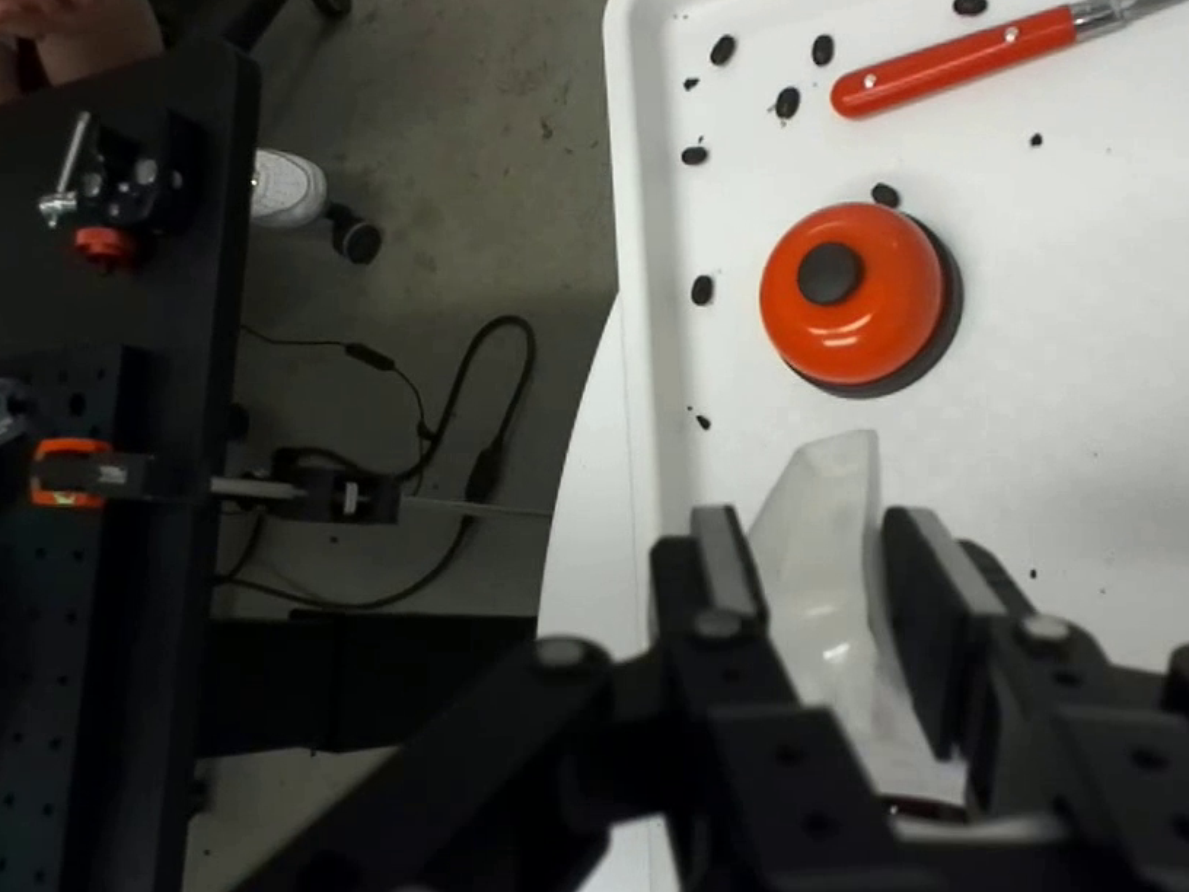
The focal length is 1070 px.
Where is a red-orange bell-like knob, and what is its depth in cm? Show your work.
Position in the image: (856, 298)
Endpoints: (765, 328), (942, 261)
Size in the image = √((942 − 765)² + (328 − 261)²) = 189 px
True size ≈ 6.5 cm
Distance from the camera = focal length × true size ÷ size in the image = 1070 × 6.5 ÷ 189 = 36.8 cm
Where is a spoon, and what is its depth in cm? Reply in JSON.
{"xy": [962, 66], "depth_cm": 38.7}
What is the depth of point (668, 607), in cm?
13.8
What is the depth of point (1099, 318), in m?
0.365
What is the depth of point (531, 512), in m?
1.365
